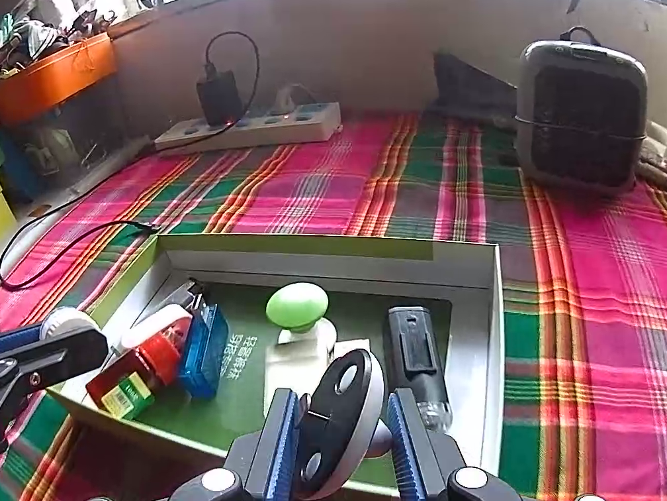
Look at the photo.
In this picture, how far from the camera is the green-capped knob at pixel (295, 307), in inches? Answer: around 8 inches
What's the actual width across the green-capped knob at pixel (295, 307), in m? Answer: around 0.03 meters
